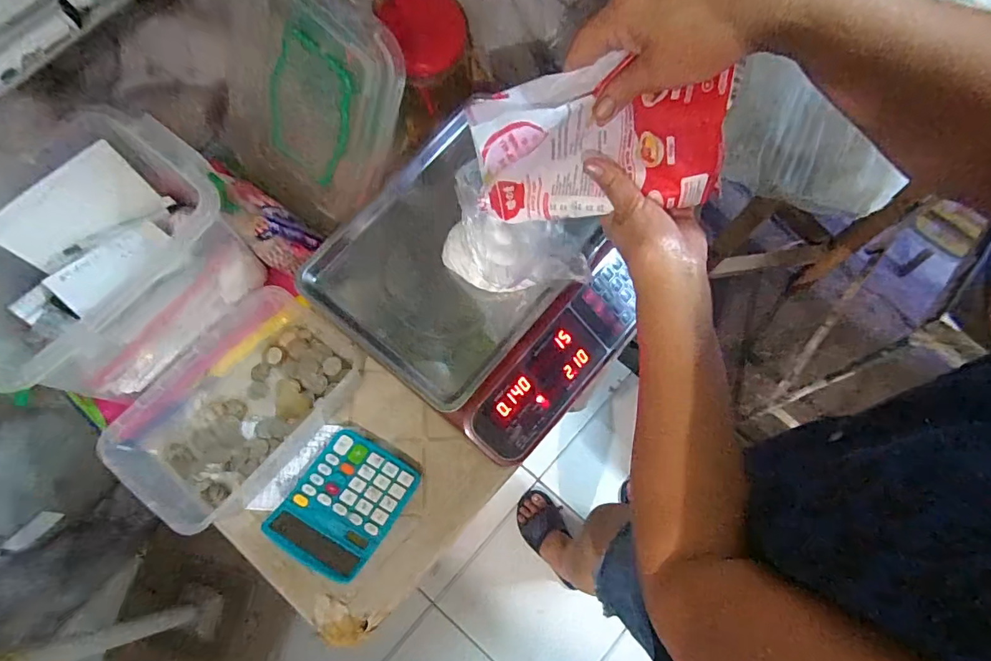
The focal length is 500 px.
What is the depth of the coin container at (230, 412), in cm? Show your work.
Opposite edges: (140, 501), (330, 324)
True span ~ 30.7 cm
Apparent span = sqrt((330 - 140)**2 + (501 - 324)**2) = 260 px
Depth = focal length * true span / apparent span = 500 * 30.7 / 260 = 59.0 cm
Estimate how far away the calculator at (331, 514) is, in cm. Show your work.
Opposite edges: (388, 448), (301, 564)
True span ~ 16.9 cm
Apparent span = sqrt((388 - 301)**2 + (564 - 448)**2) = 145 px
Depth = focal length * true span / apparent span = 500 * 16.9 / 145 = 58.3 cm
